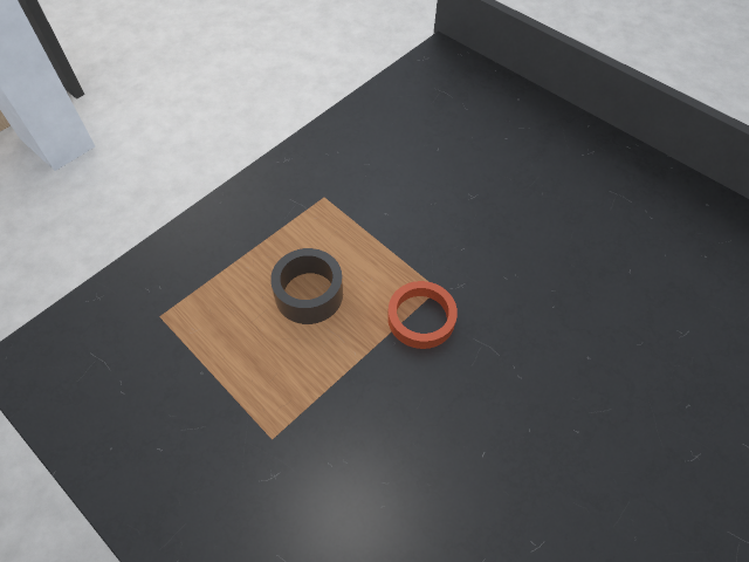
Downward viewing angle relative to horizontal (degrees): 58
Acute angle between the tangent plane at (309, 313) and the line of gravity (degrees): 1
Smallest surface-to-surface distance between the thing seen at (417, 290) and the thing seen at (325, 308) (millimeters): 72
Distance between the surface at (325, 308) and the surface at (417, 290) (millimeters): 140
